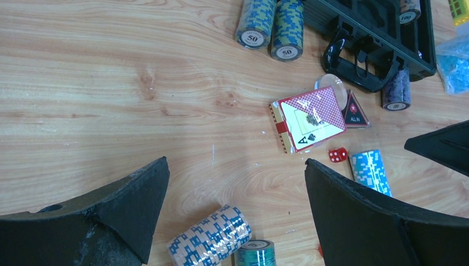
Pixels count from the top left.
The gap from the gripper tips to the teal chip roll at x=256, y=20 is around 7 in.
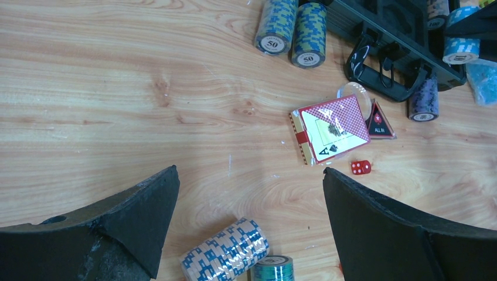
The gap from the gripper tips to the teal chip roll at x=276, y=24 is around 7 in.
